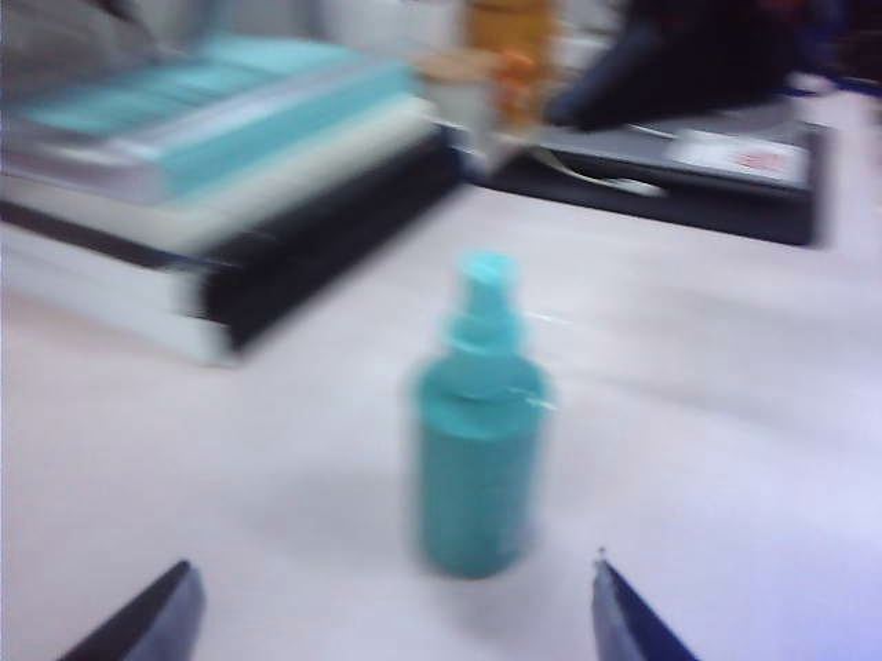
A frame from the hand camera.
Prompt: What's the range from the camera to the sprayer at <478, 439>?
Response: About 17.8 centimeters.

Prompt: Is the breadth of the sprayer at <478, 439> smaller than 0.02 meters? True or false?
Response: False.

